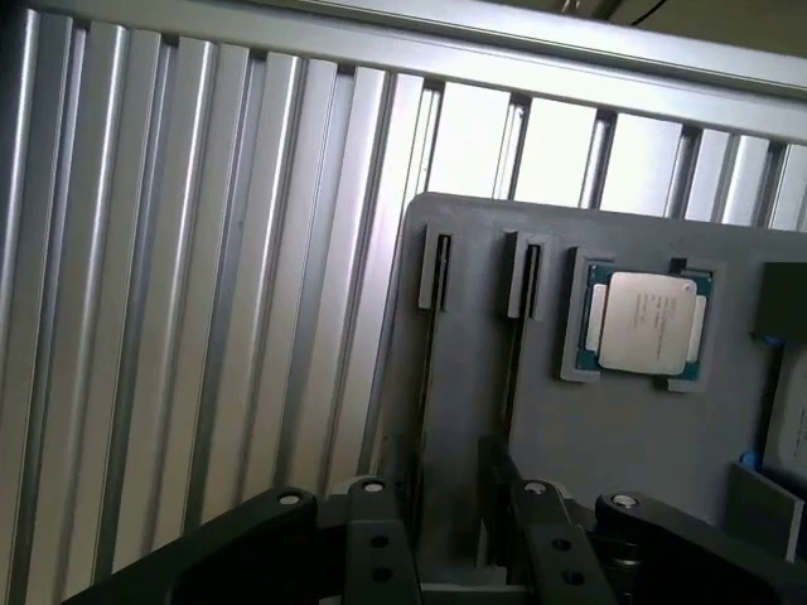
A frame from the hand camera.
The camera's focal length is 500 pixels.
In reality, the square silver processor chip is 1.5 inches wide.
